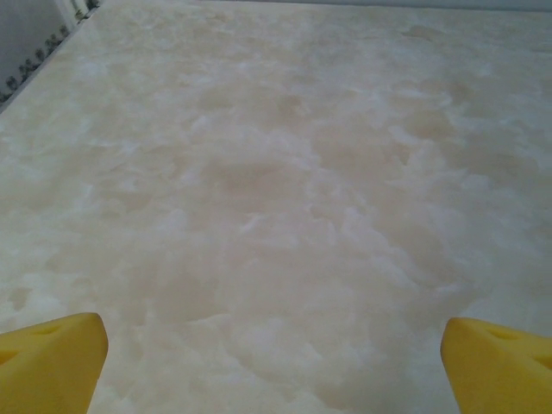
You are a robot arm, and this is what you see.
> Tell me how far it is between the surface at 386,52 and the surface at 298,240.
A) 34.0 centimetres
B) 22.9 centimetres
B)
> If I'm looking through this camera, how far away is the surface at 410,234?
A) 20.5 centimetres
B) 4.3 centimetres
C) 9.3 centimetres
A)
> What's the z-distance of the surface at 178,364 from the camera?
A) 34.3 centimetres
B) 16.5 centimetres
B)
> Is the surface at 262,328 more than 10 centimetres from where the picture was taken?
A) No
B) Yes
B)
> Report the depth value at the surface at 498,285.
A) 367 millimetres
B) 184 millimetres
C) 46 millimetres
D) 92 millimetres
B)
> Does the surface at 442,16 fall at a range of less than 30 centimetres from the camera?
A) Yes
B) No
B)
